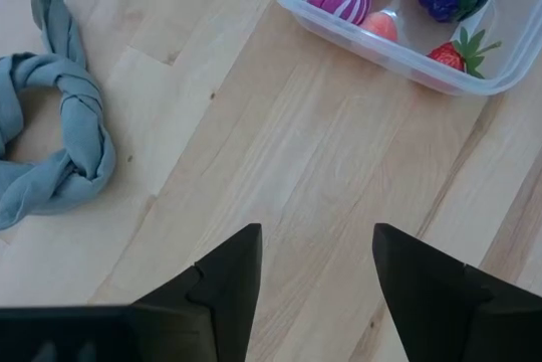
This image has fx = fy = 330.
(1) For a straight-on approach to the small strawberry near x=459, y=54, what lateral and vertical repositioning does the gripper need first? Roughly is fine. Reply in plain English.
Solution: 10 centimetres right and 6 centimetres up should do it.
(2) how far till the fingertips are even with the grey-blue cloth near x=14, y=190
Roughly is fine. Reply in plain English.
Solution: 11 centimetres.
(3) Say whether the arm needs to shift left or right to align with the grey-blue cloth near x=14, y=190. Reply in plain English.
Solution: The grey-blue cloth near x=14, y=190? left.
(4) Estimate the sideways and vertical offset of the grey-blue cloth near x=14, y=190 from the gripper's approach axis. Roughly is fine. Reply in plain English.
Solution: The sideways and vertical offset from the gripper's axis to the grey-blue cloth near x=14, y=190 is 20 centimetres left and 2 centimetres down.
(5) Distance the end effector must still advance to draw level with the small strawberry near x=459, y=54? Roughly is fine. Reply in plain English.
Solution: 13 centimetres in the pointing direction.
